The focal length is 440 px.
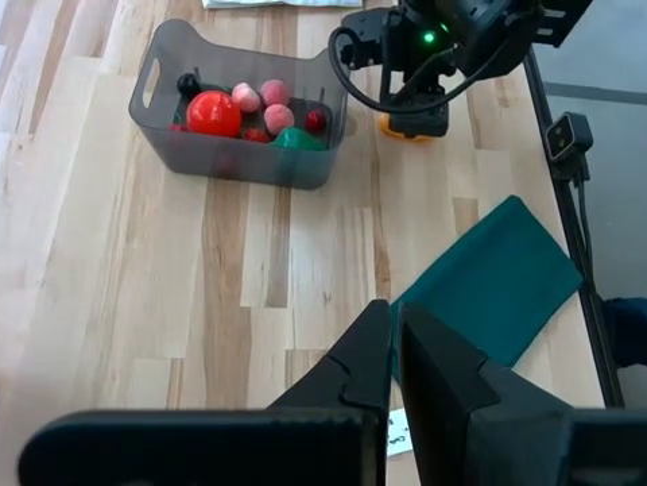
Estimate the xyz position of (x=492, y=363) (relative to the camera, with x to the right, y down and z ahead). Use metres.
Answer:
(0.028, 0.020, 0.070)

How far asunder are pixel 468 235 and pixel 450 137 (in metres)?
0.139

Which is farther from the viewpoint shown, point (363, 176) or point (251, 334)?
point (363, 176)

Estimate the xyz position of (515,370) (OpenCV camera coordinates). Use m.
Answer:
(0.190, 0.126, 0.415)

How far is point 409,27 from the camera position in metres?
0.391

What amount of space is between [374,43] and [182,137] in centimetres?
19.7

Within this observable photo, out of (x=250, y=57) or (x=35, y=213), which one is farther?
(x=250, y=57)

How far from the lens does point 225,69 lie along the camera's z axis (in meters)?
0.504

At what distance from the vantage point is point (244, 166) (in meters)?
0.446

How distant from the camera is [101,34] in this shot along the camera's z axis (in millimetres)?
542

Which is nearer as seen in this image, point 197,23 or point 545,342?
point 545,342

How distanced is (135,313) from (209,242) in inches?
3.69

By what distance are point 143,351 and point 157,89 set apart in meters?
0.257

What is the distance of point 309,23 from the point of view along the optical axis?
0.584 metres

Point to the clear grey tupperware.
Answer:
[239, 155]

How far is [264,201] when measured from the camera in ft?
1.539

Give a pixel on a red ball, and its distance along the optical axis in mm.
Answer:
[212,111], 455 mm

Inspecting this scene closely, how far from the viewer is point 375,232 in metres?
0.465

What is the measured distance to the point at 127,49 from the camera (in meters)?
0.538
